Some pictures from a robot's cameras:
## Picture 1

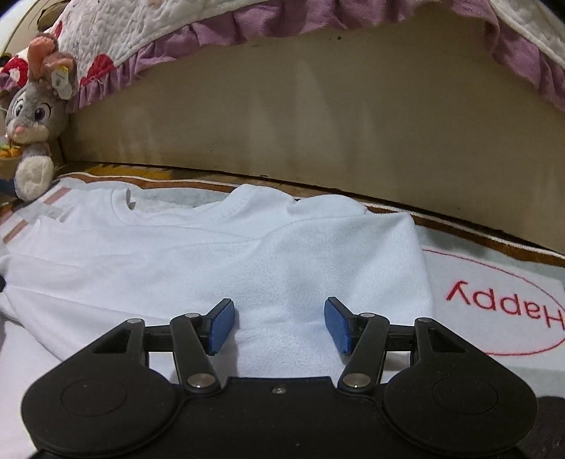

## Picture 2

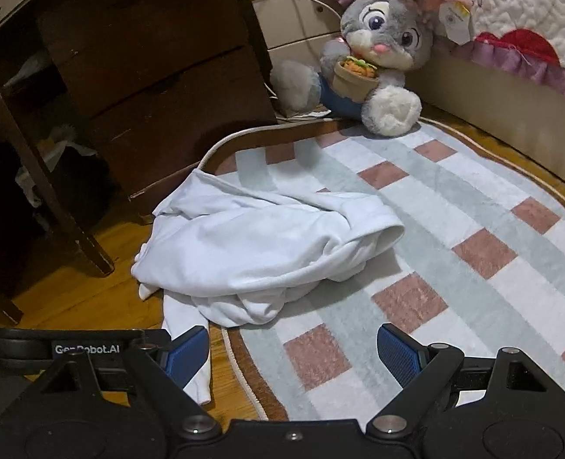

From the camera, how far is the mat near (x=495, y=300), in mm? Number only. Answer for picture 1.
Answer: 158
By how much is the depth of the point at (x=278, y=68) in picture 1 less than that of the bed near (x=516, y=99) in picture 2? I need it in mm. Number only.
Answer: 219
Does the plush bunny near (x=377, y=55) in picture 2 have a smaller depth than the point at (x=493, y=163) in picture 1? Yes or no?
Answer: no
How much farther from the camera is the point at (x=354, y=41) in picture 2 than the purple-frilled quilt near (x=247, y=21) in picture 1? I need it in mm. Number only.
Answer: 390
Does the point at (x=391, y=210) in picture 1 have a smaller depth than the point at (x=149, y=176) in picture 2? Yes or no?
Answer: yes
